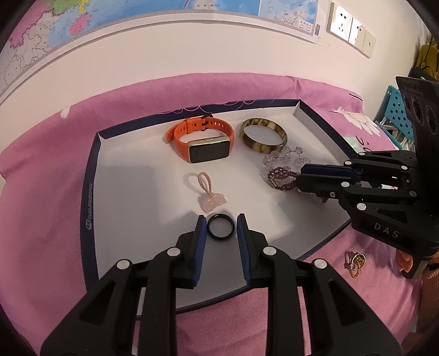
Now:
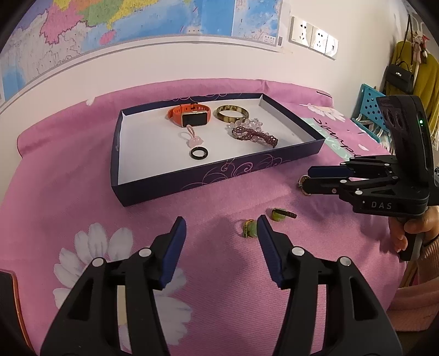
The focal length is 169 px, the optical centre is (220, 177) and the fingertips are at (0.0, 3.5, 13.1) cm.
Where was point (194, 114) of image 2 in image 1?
[209, 143]
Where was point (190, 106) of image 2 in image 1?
[201, 122]
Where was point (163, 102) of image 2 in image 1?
[161, 115]
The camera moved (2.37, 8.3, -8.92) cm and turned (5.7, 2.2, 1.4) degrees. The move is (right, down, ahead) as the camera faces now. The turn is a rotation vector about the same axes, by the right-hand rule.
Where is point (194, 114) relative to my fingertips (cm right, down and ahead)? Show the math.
Same point in image 1: (209, 143)
Lens distortion: too large to triangulate
Depth by eye ≈ 24.7 cm
Right of the camera ≈ -4.0 cm
Down from the camera ≈ -9.8 cm
Offset = (right, down, depth) - fingertips = (-4.0, -9.8, 24.7) - (0.0, 3.5, 13.1) = (-4.0, -13.3, 11.6) cm
Between the fingers? no
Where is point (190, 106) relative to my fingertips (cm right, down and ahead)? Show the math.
Same point in image 1: (201, 122)
Lens distortion: too large to triangulate
Depth by eye ≈ 28.8 cm
Right of the camera ≈ -5.5 cm
Down from the camera ≈ -12.9 cm
Offset = (right, down, depth) - fingertips = (-5.5, -12.9, 28.8) - (0.0, 3.5, 13.1) = (-5.5, -16.4, 15.7) cm
Between the fingers? no
